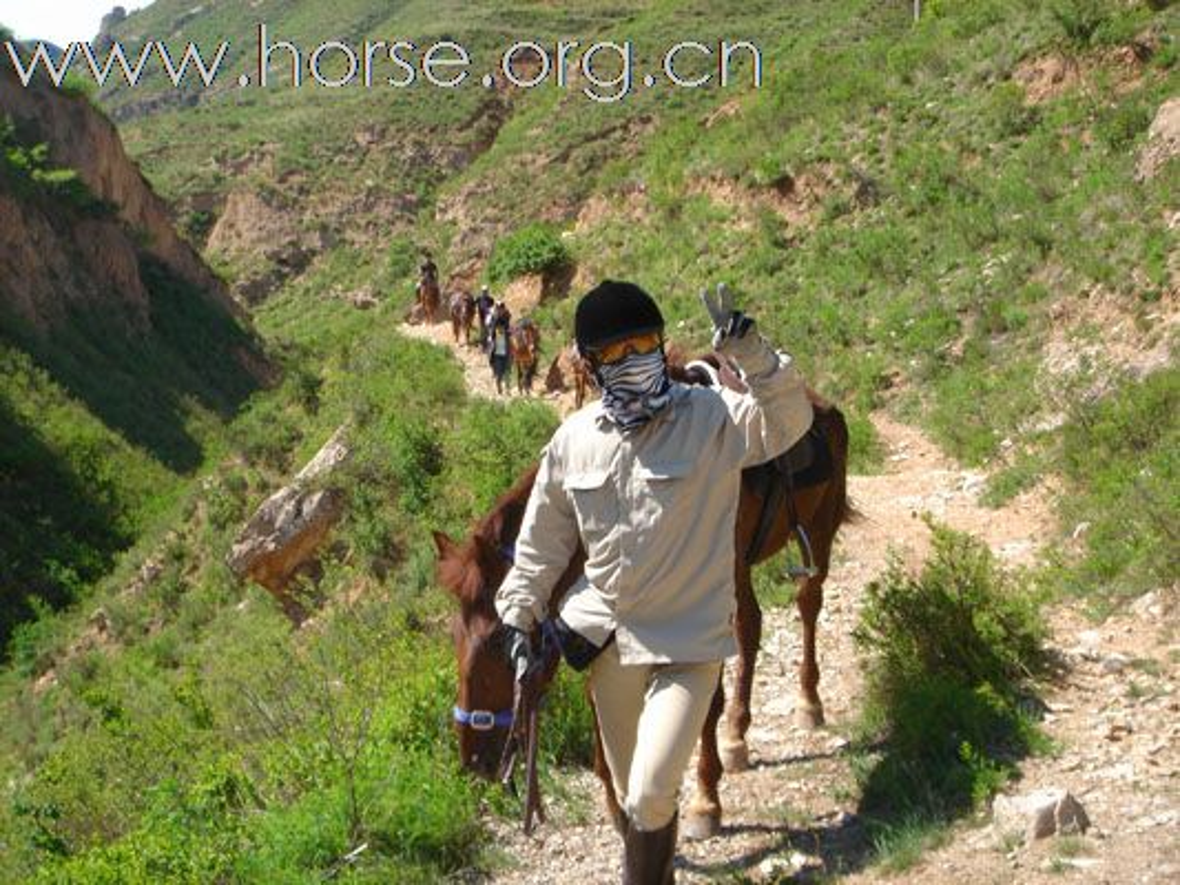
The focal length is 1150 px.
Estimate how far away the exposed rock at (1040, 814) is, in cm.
407.8
